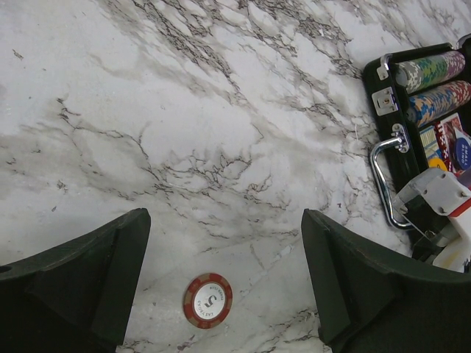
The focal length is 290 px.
fingertips to the marble at column 216, row 115 = 11.7 cm
fingertips to the stray poker chip at column 208, row 296 = 9.9 cm
fingertips to the curved chrome carrying handle at column 399, row 141 = 27.2 cm
